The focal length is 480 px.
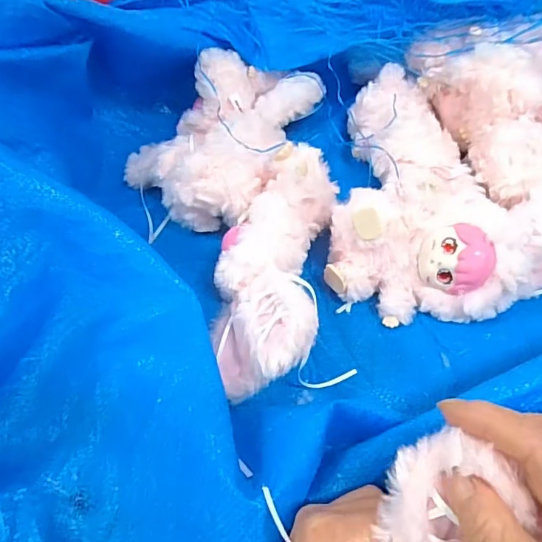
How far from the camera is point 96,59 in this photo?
0.539 meters

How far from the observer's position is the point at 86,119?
56.4cm

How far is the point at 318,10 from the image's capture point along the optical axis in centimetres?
48.6

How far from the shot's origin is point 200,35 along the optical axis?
51.4 centimetres

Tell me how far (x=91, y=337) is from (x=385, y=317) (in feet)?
0.776

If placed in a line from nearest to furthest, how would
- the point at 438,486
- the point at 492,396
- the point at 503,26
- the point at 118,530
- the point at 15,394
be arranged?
the point at 438,486, the point at 492,396, the point at 118,530, the point at 15,394, the point at 503,26

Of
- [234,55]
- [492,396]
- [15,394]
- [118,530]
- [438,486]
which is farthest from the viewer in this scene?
[234,55]

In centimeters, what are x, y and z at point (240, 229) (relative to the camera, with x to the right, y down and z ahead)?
(-2.5, -3.4, 39.1)

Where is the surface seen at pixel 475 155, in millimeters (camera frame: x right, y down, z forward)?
(193, -109, 452)

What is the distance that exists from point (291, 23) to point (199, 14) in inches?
3.89

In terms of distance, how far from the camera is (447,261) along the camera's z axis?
36.4cm

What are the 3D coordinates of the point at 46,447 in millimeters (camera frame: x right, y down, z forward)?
(-184, 146, 394)

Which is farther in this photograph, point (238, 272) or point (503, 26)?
point (503, 26)

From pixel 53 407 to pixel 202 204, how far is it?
213 mm

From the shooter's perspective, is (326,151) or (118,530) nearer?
(118,530)

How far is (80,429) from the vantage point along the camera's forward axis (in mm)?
380

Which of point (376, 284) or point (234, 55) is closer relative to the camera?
point (376, 284)

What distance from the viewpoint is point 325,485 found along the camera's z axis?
27.8 centimetres

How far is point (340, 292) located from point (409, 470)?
194 millimetres

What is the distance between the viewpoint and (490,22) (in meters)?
0.465

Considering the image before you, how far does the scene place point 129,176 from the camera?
53.1 centimetres

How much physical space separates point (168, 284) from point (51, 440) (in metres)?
0.165

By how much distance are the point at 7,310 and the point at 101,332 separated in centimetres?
6.8
